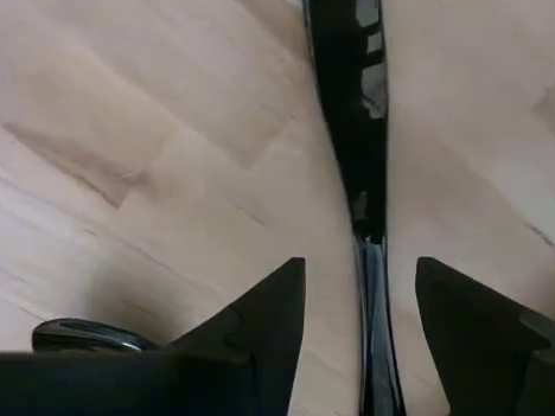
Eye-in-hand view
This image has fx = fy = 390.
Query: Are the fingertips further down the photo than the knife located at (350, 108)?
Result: Yes.
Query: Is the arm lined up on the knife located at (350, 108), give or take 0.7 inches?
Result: No.
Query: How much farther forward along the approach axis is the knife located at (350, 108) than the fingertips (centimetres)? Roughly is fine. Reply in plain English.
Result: In the gripper's forward direction, the gap from the tips to the knife located at (350, 108) measures 2 centimetres.
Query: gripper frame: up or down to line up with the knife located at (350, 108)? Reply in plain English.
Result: In the end effector's frame, the vertical direction toward the knife located at (350, 108) is up.
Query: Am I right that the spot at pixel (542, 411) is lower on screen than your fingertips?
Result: Yes.
